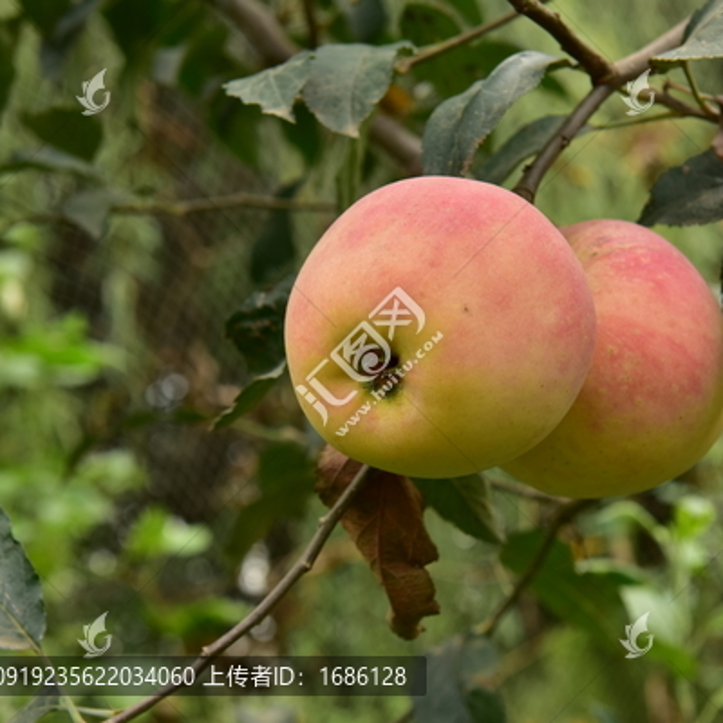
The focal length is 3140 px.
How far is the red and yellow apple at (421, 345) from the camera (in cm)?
69.6
